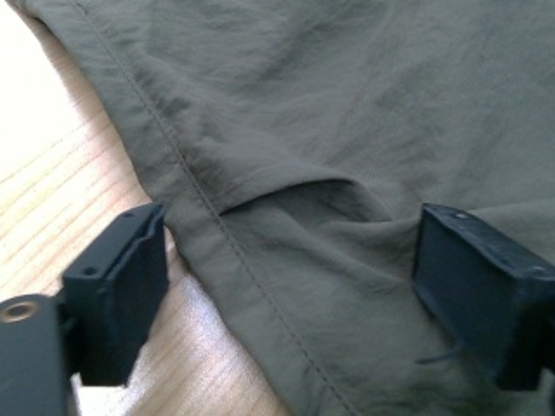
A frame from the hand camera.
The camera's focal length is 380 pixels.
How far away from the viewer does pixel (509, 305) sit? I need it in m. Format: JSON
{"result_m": 0.066}

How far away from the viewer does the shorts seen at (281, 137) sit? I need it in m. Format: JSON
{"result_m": 0.113}

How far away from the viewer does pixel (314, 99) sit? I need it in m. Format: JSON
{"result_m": 0.126}

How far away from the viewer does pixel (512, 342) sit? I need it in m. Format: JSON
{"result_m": 0.066}

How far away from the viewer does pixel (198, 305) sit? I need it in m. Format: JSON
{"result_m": 0.087}

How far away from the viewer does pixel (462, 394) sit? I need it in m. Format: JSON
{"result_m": 0.084}

